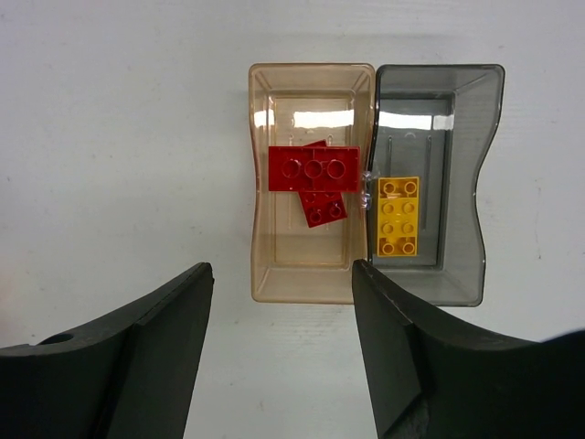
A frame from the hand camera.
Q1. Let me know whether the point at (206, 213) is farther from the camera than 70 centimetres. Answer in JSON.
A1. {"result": false}

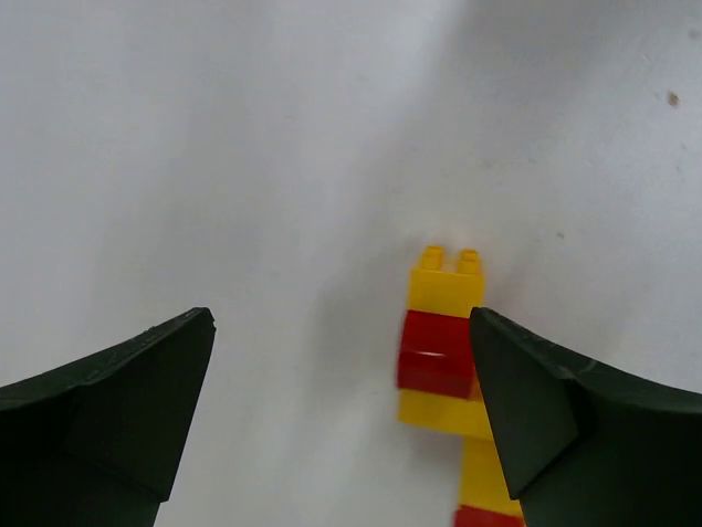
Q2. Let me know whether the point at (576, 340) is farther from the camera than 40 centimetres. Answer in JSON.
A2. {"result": false}

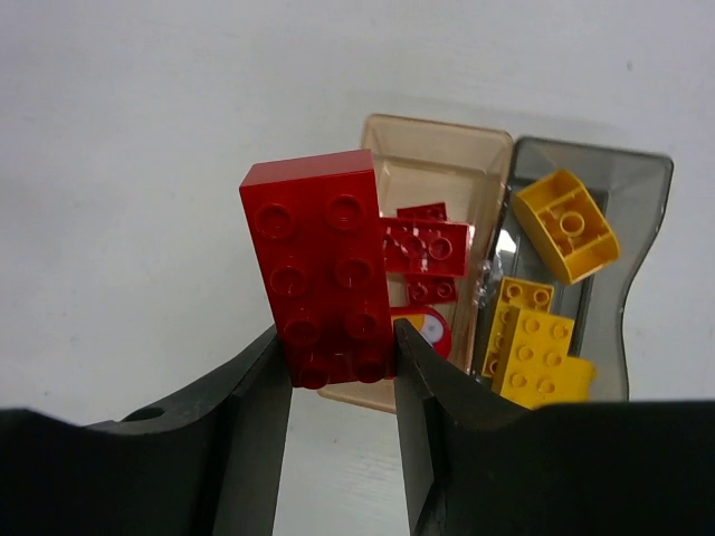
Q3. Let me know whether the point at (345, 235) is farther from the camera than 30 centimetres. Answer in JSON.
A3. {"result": false}

